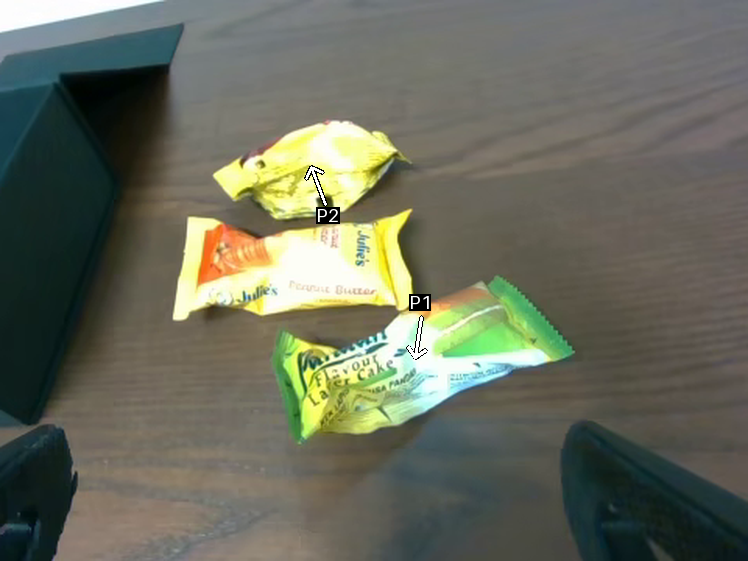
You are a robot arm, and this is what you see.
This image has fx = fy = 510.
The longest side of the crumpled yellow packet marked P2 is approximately 86 mm.
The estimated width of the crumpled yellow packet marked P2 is 52 mm.
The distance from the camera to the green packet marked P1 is 205 mm.
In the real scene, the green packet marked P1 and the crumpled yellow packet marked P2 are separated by 137 mm, point to point.
